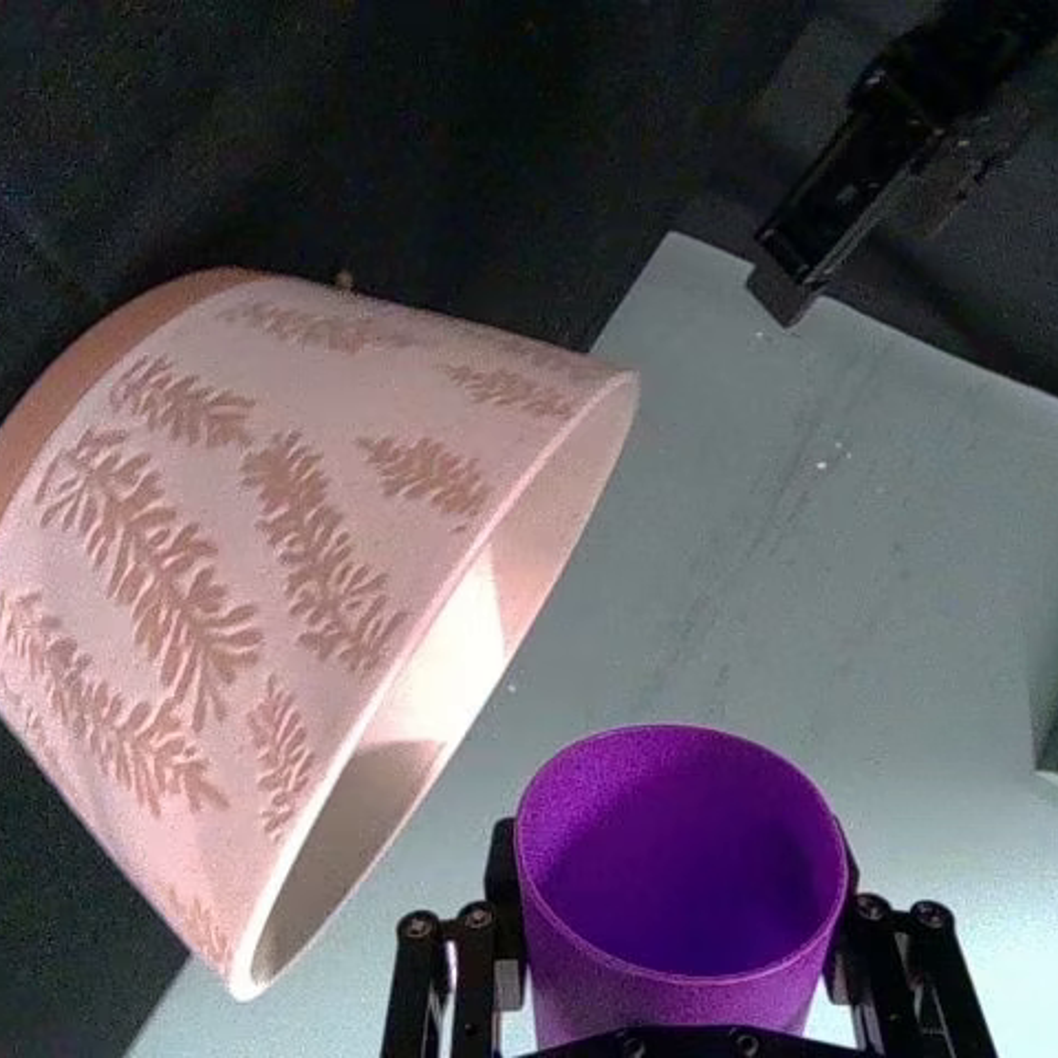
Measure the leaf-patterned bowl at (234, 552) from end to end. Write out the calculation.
True span ≈ 10.0 cm
Edges: (77, 815), (413, 311)
Apparent span = √((413 − 77)² + (815 − 311)²) = 606 px
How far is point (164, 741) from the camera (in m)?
0.120
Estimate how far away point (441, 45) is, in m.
0.195
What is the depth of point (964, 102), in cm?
19.9
